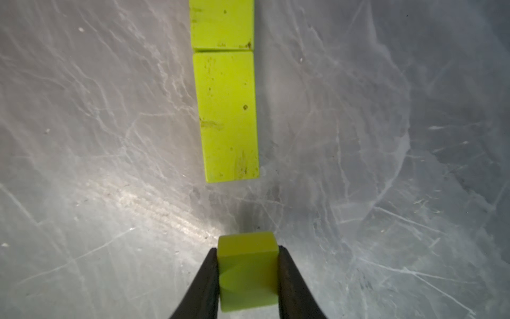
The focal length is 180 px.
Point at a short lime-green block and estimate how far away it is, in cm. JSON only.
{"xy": [247, 254], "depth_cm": 8.1}
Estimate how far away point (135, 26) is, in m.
0.092
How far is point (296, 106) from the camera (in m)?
0.109
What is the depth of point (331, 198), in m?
0.123
